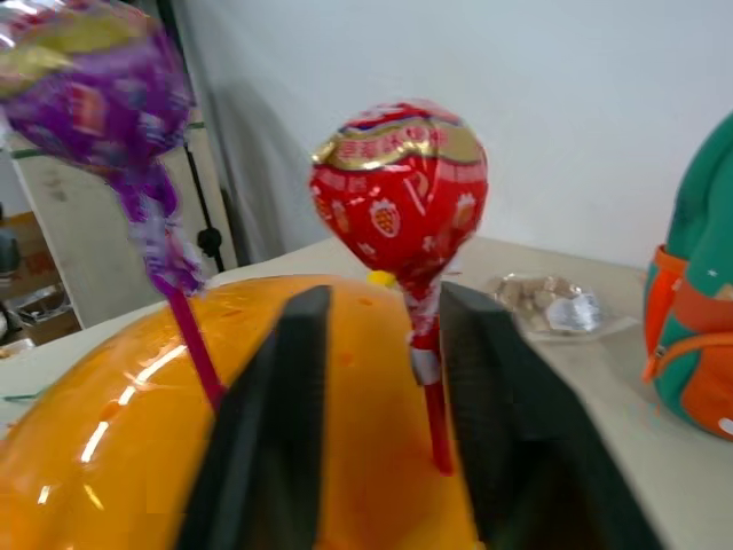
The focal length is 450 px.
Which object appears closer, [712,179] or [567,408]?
[567,408]

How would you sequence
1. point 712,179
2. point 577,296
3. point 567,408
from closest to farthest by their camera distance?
point 567,408 → point 712,179 → point 577,296

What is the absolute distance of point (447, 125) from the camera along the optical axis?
0.084 meters

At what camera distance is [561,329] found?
471mm

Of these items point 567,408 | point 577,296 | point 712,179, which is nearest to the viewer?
point 567,408

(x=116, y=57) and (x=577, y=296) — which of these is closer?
(x=116, y=57)

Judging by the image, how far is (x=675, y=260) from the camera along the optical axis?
1.158ft

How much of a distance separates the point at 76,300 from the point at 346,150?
44.56 inches

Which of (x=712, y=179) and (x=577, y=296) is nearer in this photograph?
(x=712, y=179)

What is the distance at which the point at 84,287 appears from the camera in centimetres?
102.0

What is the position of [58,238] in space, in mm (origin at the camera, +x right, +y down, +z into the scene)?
(-648, -75, 969)

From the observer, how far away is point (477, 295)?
8.7 cm

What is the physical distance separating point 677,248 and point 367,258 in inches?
14.62

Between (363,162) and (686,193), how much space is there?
0.357 metres

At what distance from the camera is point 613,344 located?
45.8 cm

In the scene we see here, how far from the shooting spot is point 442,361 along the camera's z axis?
9.0cm

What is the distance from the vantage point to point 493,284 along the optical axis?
62.1 cm

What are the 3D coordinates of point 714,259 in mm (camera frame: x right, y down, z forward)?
(260, -10, 322)

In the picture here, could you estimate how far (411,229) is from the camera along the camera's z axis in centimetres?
7.7

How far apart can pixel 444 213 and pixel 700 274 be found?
0.351m

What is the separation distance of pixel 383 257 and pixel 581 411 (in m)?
0.040

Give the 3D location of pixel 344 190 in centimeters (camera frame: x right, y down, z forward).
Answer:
(-0.2, -1.5, 8.1)

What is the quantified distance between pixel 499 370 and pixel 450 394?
19 mm
